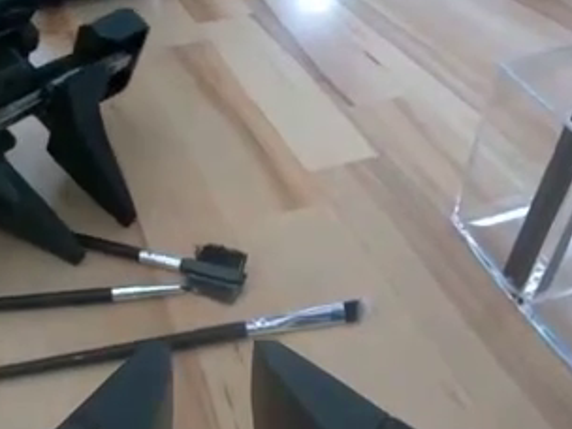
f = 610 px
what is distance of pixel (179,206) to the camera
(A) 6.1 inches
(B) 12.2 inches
(B) 12.2 inches
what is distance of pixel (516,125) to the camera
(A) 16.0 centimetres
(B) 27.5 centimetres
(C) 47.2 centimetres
(B) 27.5 centimetres
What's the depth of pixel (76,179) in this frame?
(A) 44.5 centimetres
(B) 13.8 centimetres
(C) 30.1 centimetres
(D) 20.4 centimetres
(C) 30.1 centimetres
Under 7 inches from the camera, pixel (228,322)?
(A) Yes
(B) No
(B) No
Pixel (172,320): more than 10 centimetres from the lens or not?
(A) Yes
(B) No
(A) Yes
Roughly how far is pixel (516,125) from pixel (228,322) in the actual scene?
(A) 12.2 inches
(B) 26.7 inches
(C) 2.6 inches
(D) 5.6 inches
(D) 5.6 inches
